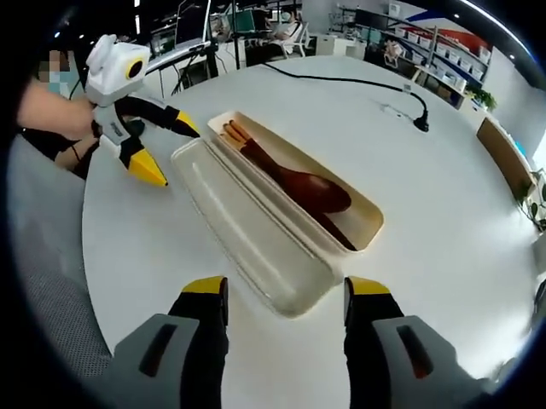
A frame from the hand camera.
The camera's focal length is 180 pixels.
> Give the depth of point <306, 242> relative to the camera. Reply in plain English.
Estimated at 14.9cm.
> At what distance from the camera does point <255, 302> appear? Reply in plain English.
Maybe 12.1cm.
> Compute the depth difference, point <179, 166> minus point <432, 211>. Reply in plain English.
by 4.6cm
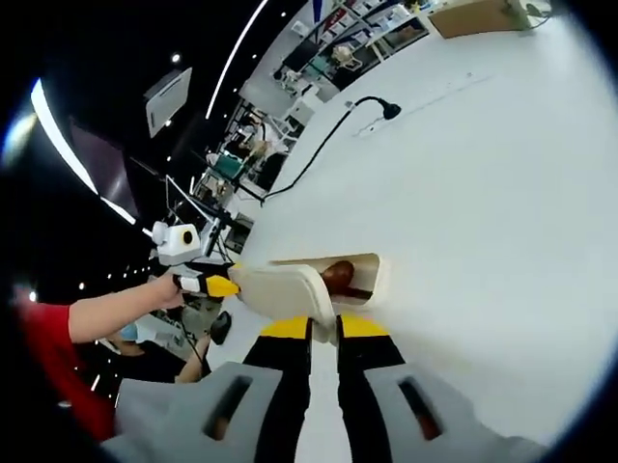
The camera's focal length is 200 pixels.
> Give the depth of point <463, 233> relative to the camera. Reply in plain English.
Estimated at 14.3cm.
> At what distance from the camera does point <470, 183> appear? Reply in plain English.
Maybe 15.5cm.
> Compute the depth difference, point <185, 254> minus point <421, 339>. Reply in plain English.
by 16.3cm
